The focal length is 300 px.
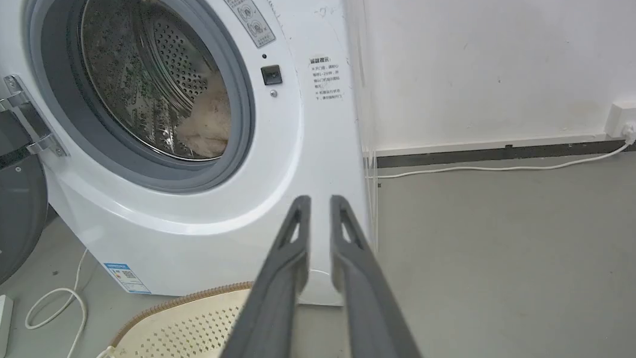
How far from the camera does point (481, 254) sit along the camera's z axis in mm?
655

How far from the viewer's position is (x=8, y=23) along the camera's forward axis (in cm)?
37.0

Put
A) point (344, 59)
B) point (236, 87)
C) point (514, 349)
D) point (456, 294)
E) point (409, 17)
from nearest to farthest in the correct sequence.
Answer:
point (344, 59)
point (236, 87)
point (514, 349)
point (456, 294)
point (409, 17)

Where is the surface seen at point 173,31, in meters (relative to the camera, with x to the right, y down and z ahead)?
(-0.344, -0.350, 0.688)

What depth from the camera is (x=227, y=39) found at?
34.2 cm

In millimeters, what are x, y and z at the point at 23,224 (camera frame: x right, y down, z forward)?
(-491, 77, 459)

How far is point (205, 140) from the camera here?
67.8 centimetres

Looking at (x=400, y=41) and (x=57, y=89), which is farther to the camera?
(x=400, y=41)

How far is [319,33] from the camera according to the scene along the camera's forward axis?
0.301m

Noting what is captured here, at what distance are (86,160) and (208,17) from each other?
0.355 m

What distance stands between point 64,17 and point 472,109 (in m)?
0.910

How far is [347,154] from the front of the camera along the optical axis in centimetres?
37.4

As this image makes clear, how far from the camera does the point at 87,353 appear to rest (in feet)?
2.005

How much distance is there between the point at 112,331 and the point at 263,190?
555mm

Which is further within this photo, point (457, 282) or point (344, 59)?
point (457, 282)

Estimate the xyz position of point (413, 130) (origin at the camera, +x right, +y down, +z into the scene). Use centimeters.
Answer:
(29.0, -14.9, 90.8)

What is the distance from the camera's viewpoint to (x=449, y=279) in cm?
62.0

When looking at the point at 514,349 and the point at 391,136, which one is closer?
the point at 514,349

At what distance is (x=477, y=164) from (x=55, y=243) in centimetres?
145.4

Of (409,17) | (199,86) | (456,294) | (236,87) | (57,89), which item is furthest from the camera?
(409,17)

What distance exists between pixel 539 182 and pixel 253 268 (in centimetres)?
79.0

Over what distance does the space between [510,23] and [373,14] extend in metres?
0.332

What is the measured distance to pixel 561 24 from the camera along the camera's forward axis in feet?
2.281
